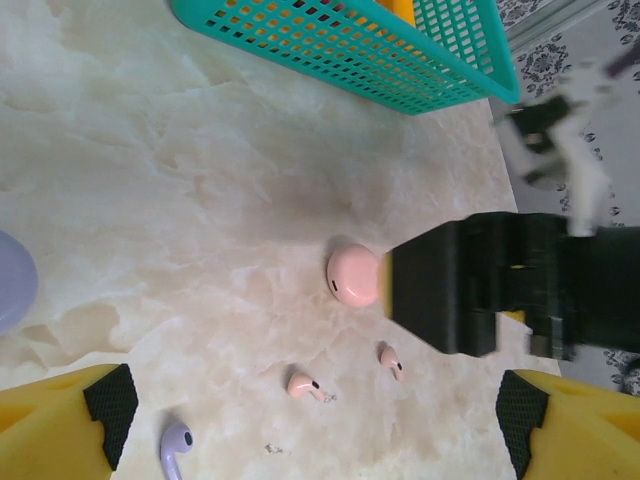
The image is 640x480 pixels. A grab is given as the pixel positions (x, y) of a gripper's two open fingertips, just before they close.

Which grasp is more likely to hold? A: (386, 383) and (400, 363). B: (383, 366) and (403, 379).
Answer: A

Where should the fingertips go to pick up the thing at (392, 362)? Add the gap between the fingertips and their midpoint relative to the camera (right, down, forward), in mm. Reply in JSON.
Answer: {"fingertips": [[374, 384], [403, 347]], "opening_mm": 49, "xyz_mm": [62, 98, 317]}

